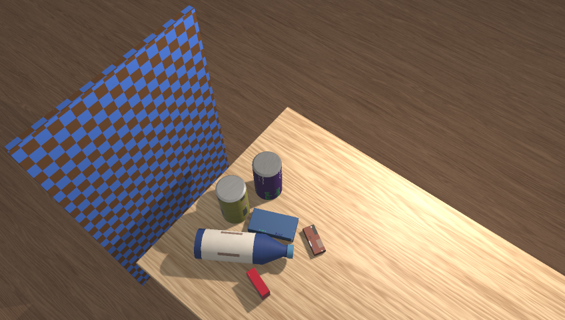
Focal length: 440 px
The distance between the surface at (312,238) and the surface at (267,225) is 4 inches.
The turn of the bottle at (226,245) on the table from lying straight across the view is 5 deg.
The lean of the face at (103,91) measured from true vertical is 0 deg.
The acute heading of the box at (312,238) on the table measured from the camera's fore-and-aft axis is 21 deg.
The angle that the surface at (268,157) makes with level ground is 0 deg.
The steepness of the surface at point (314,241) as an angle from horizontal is 0 deg.
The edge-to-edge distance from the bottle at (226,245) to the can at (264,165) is 4 inches.
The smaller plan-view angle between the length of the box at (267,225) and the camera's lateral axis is 14 deg.
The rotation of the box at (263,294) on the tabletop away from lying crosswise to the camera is 55 deg.
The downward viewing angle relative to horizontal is 59 deg.
